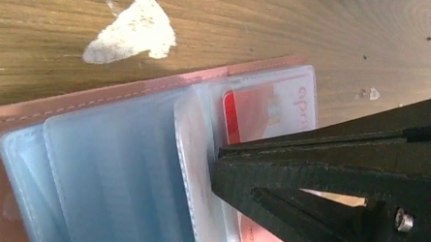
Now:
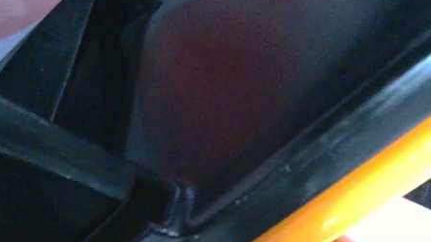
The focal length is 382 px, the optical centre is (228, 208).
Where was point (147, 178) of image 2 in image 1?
moved
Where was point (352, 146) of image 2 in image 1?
moved
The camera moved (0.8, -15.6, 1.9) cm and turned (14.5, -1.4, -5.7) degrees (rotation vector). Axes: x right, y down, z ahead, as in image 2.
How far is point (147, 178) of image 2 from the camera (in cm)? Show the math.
Same point in image 1: it moved, so can't triangulate
Depth by eye: about 4.4 cm
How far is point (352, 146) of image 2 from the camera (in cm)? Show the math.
Same point in image 1: it moved, so can't triangulate
Depth by eye: about 3.9 cm
